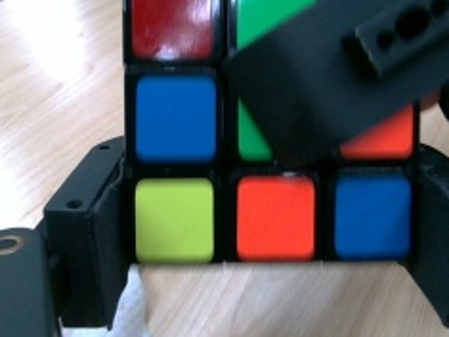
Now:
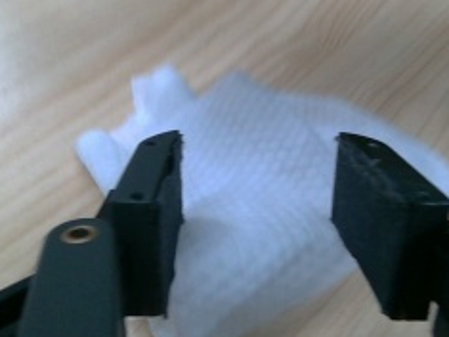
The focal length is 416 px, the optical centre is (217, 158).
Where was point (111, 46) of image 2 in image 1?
hidden
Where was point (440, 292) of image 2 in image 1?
on the gripper
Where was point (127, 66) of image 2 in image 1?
hidden
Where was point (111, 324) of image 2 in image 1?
on the gripper
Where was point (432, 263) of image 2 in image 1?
on the gripper
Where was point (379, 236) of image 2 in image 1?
on the gripper
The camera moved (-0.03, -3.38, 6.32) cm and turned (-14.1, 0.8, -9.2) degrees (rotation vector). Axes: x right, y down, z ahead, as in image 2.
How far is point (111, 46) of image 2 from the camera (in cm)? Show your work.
Match in image 1: hidden, so can't triangulate
Estimated depth ≈ 18.5 cm
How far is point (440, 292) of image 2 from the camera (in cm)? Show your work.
Match in image 1: it moves with the camera, so can't triangulate
Estimated depth ≈ 7.1 cm
